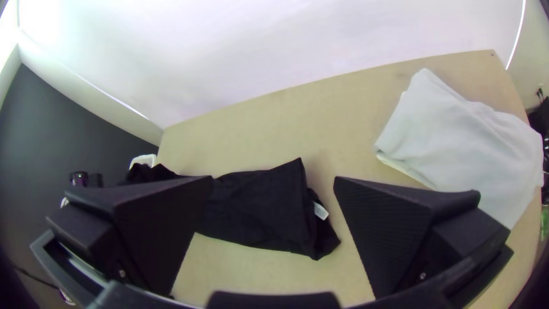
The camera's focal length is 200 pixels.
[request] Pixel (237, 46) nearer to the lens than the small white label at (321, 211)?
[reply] no
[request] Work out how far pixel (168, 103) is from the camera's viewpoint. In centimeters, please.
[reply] 84.5 cm, roughly.
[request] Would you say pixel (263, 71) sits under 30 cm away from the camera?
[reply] no
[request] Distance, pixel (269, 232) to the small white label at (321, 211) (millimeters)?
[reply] It's about 118 mm.
